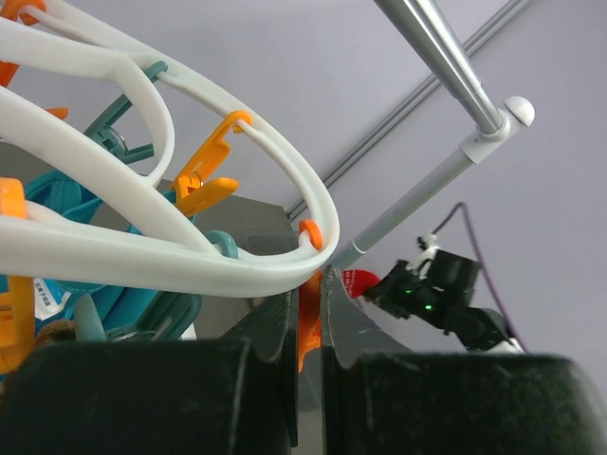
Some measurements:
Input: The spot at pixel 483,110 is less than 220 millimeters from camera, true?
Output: nope
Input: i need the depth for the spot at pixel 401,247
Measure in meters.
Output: roughly 0.970 meters
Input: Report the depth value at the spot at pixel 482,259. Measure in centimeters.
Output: roughly 84.7 centimeters
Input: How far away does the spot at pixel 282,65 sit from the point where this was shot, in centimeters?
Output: roughly 74.1 centimeters
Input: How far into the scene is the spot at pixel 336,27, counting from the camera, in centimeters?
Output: roughly 72.0 centimeters
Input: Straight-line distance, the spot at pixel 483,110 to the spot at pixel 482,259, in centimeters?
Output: roughly 64.5 centimeters
